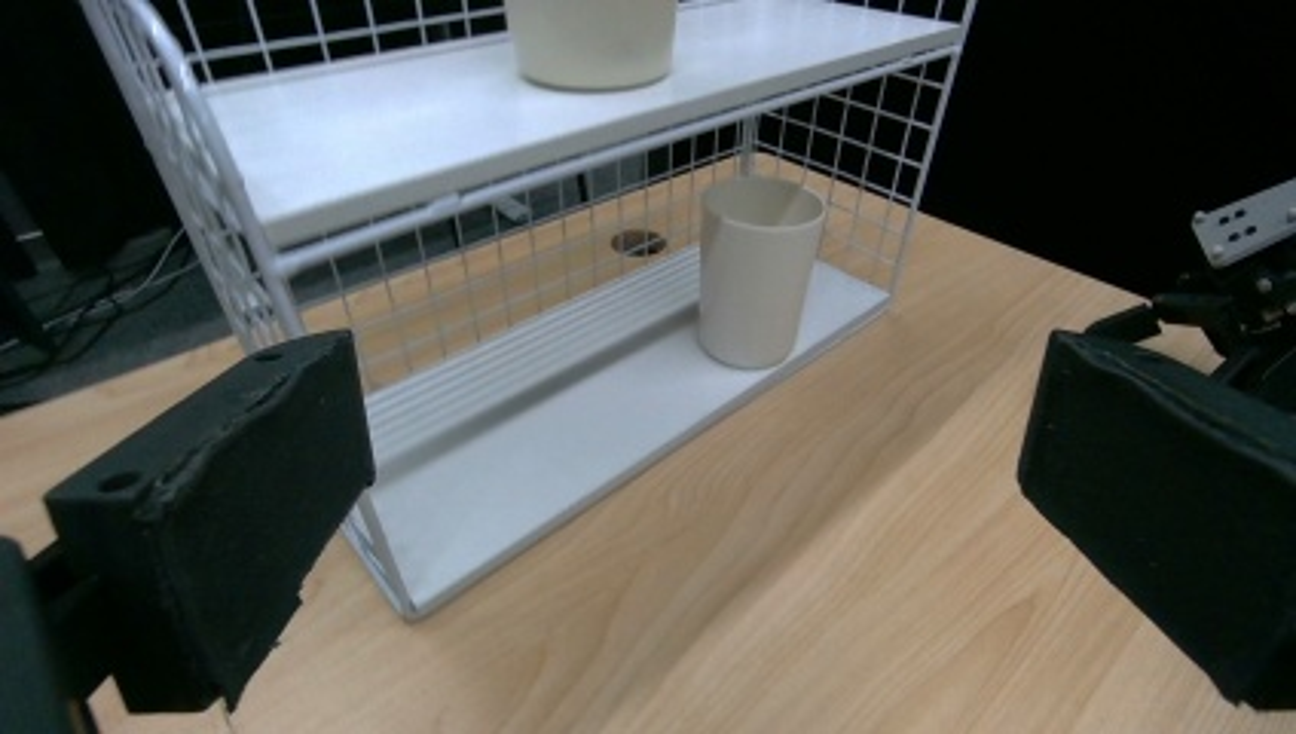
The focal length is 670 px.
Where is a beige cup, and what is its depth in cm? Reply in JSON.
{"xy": [756, 273], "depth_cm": 37.9}
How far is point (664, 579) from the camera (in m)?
0.330
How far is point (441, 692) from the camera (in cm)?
28.5
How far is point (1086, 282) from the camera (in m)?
0.557
